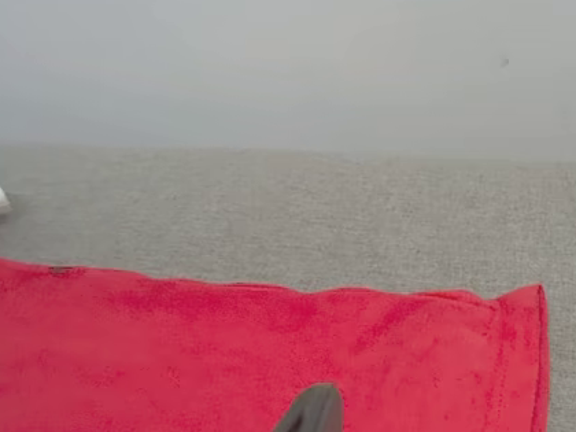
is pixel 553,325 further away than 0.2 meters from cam yes
